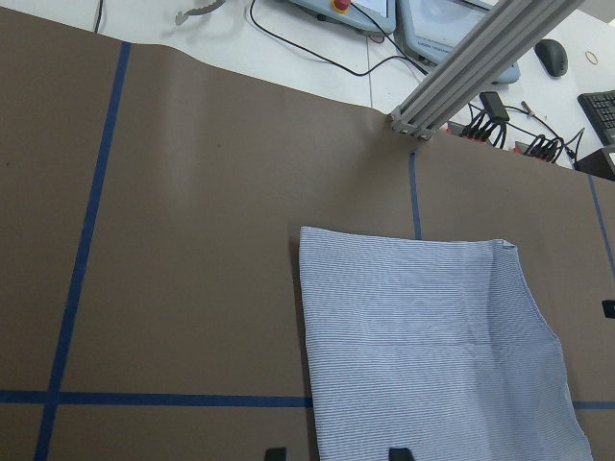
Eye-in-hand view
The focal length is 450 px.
depth of the point at [420, 419]
Tell me briefly. Answer: Somewhere near 0.500 m.
Of the point at [79, 439] and the point at [98, 240], which has the smaller depth? Tell me briefly. Answer: Should be the point at [79, 439].
What's the distance from my viewpoint to the point at [221, 442]? Tell me briefly. Answer: Around 0.417 m.
Could you check which is nearer to the camera, the point at [312, 327] or the point at [543, 378]? Answer in a sentence. Answer: It's the point at [312, 327].
Camera-to-point at [165, 221] range? Answer in a sentence. Answer: Its depth is about 0.474 m.
Could you work out the distance between the point at [312, 327] and the point at [98, 240]? Tell me briefly. Answer: Straight line: 0.238 m.
